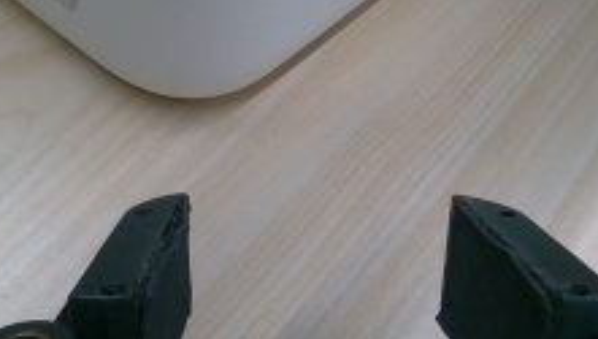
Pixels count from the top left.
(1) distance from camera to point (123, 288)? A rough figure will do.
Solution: 73 millimeters
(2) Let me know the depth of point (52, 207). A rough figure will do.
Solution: 143 millimeters
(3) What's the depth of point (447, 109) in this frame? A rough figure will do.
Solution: 183 millimeters
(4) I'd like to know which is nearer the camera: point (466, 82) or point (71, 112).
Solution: Point (71, 112)
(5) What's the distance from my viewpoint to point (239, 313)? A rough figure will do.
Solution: 135 millimeters
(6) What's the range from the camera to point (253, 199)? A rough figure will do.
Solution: 153 millimeters
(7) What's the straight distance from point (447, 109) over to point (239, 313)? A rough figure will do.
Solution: 92 millimeters
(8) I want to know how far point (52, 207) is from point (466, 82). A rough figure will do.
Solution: 129 millimeters
